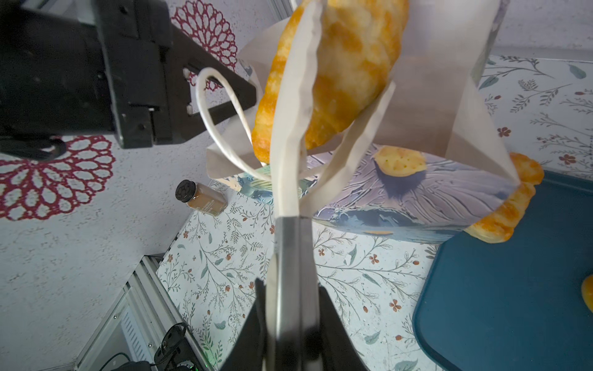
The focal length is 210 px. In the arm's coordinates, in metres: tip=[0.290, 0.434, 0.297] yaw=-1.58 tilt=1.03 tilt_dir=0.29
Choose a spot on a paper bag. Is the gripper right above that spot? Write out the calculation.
Paper bag: pixel (418, 202)
Going straight down, the gripper lands at: (372, 299)
Error right in the image ≈ 0.067 m
Error up in the image ≈ 0.052 m
Image right, in the arm's axes = (cos(yaw), sin(yaw)) = (cos(-1.58), sin(-1.58)) = (-0.009, -1.000)
Image up, in the arm's axes = (-sin(yaw), cos(yaw)) = (1.000, -0.009)
Move = error right * image right + error up * image up = 0.067 * (-0.009, -1.000) + 0.052 * (1.000, -0.009) = (0.051, -0.067) m
New position = tip + move = (0.290, 0.434) + (0.051, -0.067) = (0.341, 0.367) m
Distance to move = sqrt(0.051^2 + (-0.067)^2) = 0.084 m
Lined up (within 0.02 m)? 0.084 >= 0.02, so no
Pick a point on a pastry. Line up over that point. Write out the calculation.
Pastry: pixel (359, 49)
Going straight down, the gripper lands at: (372, 299)
Error right in the image ≈ 0.050 m (measured in the arm's xy plane; from this camera angle, the point appears left of the landing spot)
Error up in the image ≈ 0.096 m
Image right, in the arm's axes = (cos(yaw), sin(yaw)) = (cos(-1.58), sin(-1.58)) = (-0.009, -1.000)
Image up, in the arm's axes = (-sin(yaw), cos(yaw)) = (1.000, -0.009)
Move = error right * image right + error up * image up = 0.050 * (-0.009, -1.000) + 0.096 * (1.000, -0.009) = (0.096, -0.051) m
New position = tip + move = (0.290, 0.434) + (0.096, -0.051) = (0.386, 0.383) m
Distance to move = sqrt(0.096^2 + (-0.051)^2) = 0.109 m
Already lined up (within 0.02 m)? 0.109 >= 0.02, so no
